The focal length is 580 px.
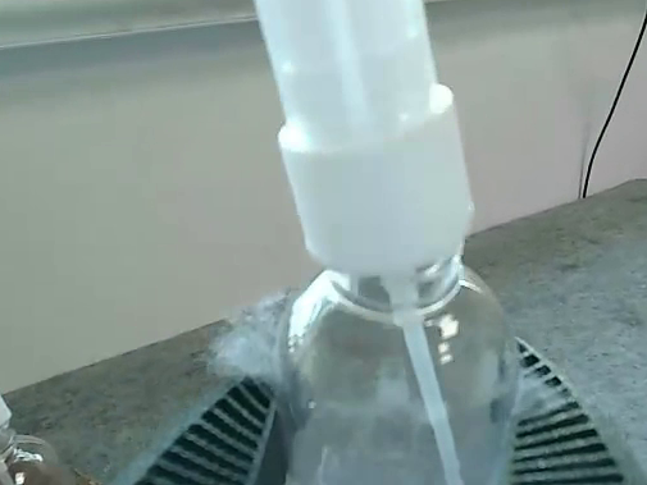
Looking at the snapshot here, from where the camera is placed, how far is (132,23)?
40.9 cm

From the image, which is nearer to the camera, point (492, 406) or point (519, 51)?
point (492, 406)

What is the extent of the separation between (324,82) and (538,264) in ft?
1.49

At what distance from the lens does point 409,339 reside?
9.8 centimetres

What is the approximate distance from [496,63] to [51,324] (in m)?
0.48

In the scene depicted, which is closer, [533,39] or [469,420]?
[469,420]

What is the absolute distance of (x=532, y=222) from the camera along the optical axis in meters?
0.59

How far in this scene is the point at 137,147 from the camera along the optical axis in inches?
17.79

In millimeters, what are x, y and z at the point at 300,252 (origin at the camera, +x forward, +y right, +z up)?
(537, -21, -10)

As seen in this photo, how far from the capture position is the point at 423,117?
8.8 centimetres

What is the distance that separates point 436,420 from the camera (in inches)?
3.92

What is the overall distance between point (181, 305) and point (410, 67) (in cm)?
43.6

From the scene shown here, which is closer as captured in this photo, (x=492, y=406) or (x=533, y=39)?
(x=492, y=406)

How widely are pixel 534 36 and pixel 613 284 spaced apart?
0.987ft

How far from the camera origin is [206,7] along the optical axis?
0.42 m

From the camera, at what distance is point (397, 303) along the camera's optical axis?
3.82 inches

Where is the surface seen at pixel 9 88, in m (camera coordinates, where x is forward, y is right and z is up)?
(0.405, -0.213, 0.104)
